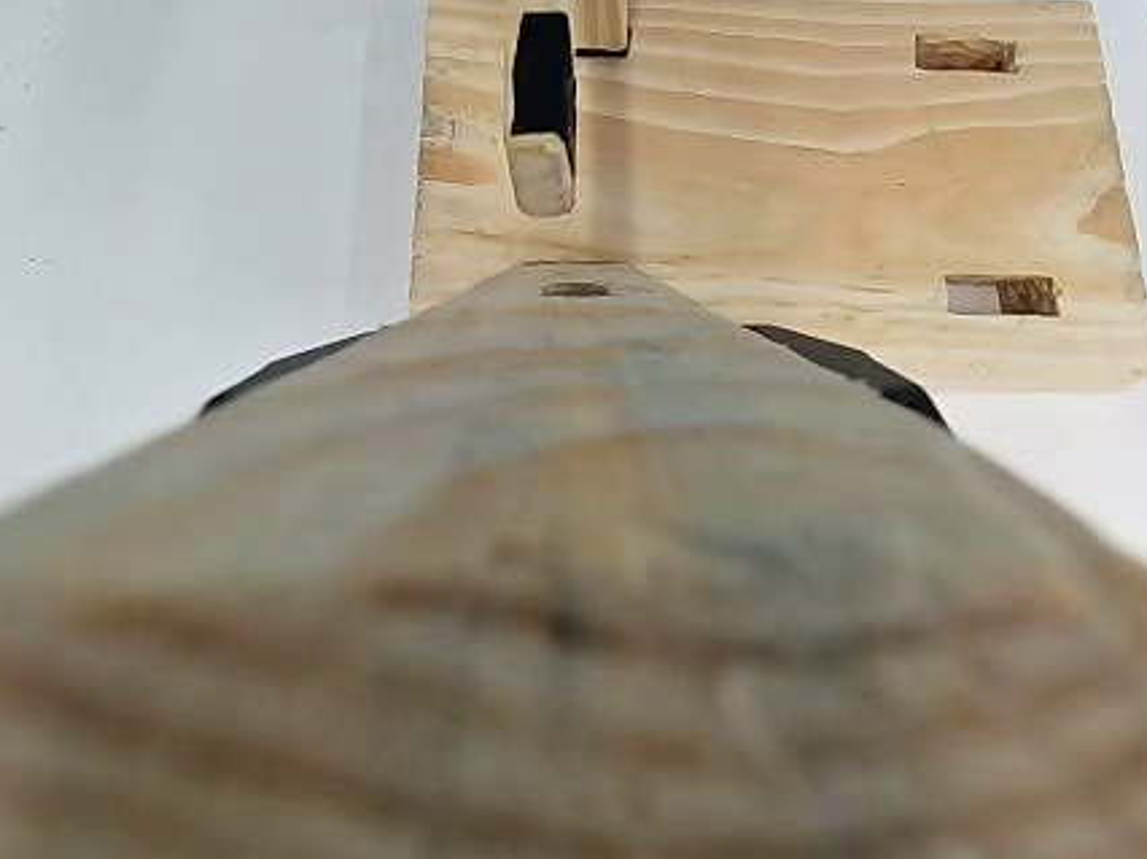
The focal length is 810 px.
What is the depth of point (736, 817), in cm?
4.6
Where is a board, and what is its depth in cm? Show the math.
Pixel: (809, 168)
Opposite edges: (419, 163), (1126, 200)
Size in pixels = sqrt((1126 - 419)**2 + (200 - 163)**2) = 708 px
Real size ~ 21.7 cm
Depth = focal length * real size / size in pixels = 810 * 21.7 / 708 = 24.8 cm
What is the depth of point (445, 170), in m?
0.22
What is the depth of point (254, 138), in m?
0.28
